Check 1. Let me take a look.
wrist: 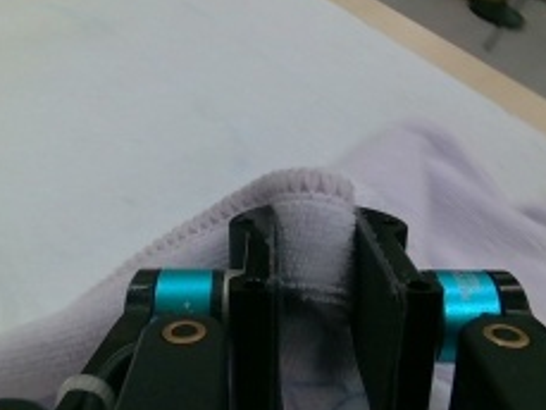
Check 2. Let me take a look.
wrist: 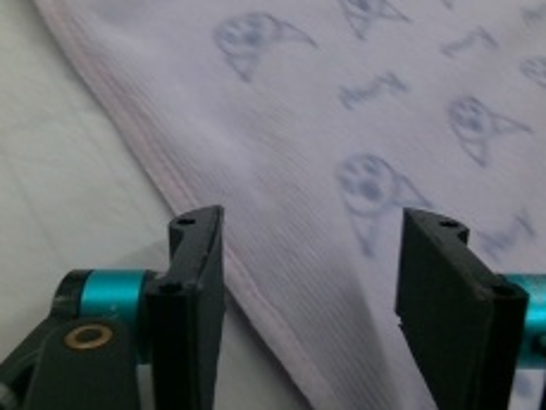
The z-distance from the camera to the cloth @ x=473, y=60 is 7.7 inches.
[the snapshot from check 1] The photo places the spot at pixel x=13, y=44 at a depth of 10.9 inches.
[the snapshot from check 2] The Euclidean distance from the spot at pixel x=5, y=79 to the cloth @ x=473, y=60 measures 6.2 inches.
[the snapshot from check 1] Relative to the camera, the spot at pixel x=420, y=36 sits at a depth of 17.7 inches.
